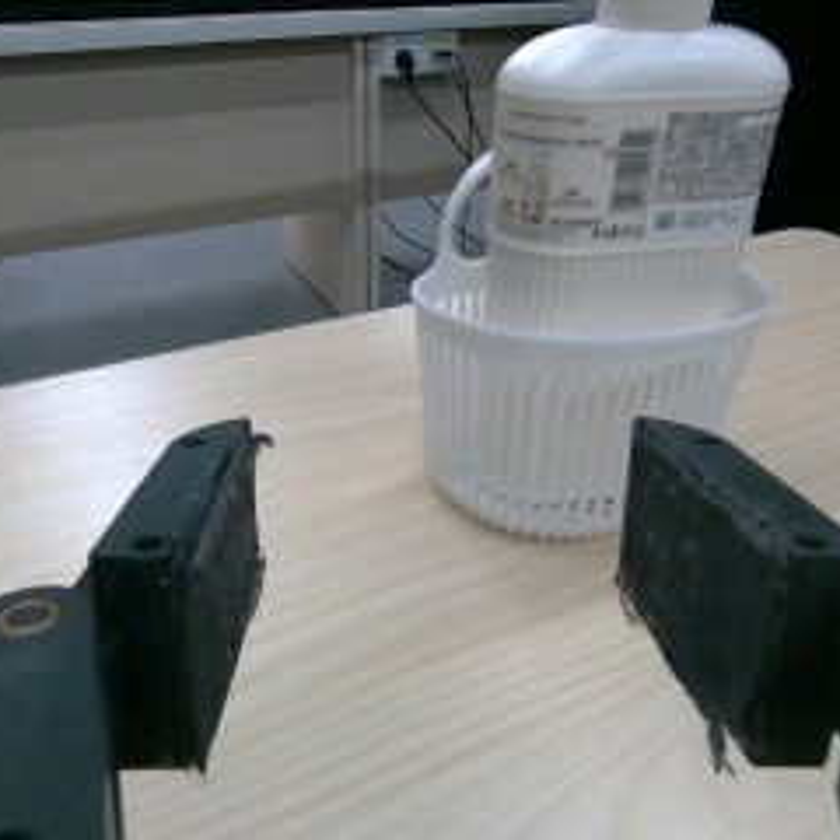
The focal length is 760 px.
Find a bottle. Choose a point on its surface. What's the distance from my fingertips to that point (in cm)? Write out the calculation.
Where the fingertips would meet: at (446, 471), depth ≈ 11.4 cm
Bottle: at (642, 96), depth ≈ 23.8 cm
Forward = object depth - fingertip depth = 23.8 - 11.4 = 12.4 cm
Right of the fingertips ≈ 7.2 cm
Down from the fingertips ≈ -11.0 cm
Straight-line distance = √(forward² + right² + down²) = √(12.4² + 7.2² + (-11.0)²) = 18.1 cm
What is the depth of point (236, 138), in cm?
150.7
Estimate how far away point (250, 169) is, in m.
1.551
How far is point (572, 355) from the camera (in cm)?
26.1
